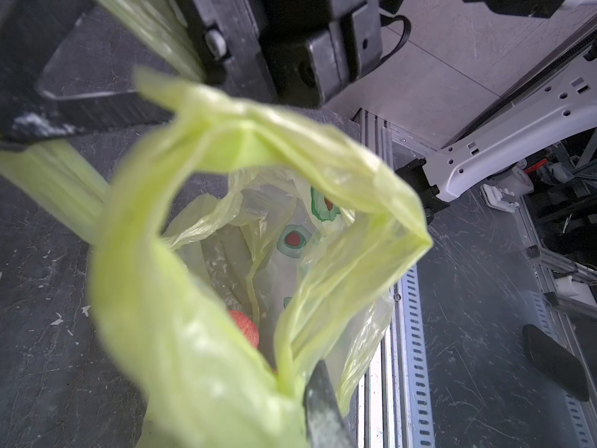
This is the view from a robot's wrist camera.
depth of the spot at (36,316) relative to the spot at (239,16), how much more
19.9 centimeters

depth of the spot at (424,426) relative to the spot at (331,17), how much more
30.6 centimeters

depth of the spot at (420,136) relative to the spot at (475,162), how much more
38.8 centimeters

